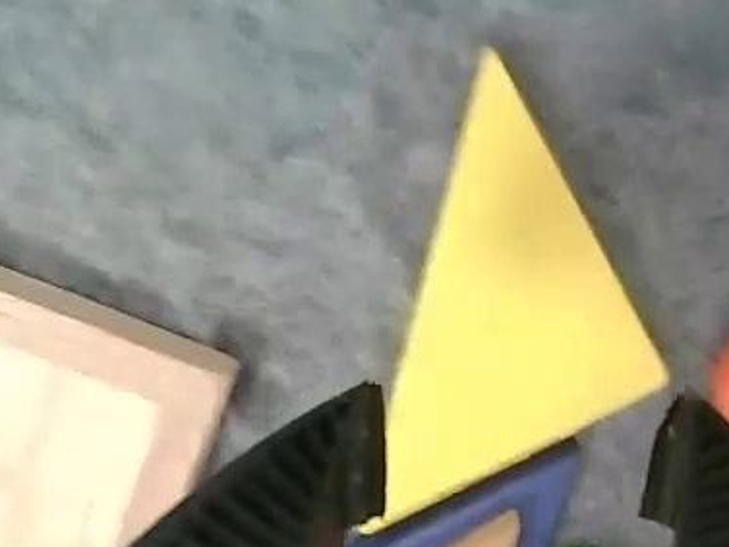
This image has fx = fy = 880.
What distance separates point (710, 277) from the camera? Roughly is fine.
Roughly 16 centimeters.
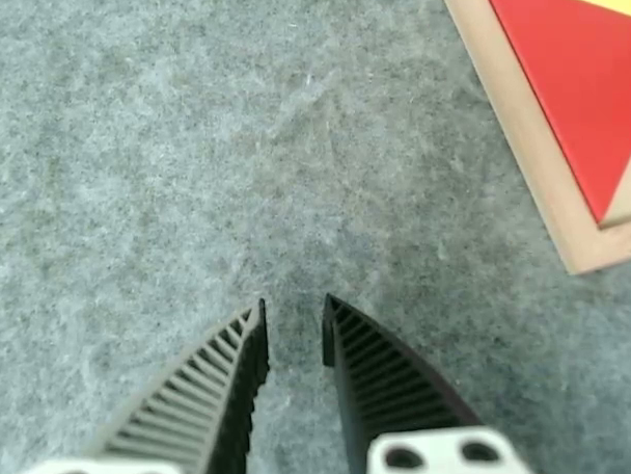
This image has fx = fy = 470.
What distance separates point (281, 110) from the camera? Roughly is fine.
Roughly 15 centimeters.
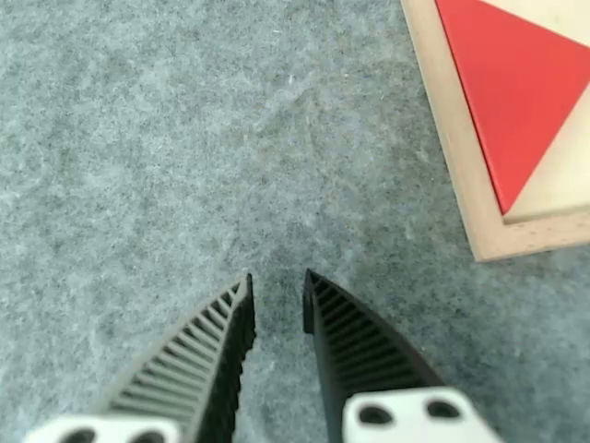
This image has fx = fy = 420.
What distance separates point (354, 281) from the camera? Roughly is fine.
Roughly 14 centimeters.
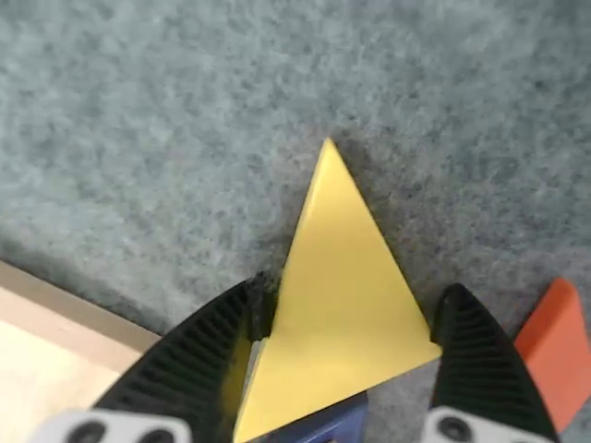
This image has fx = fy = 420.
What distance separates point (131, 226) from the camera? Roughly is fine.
Roughly 11 centimeters.
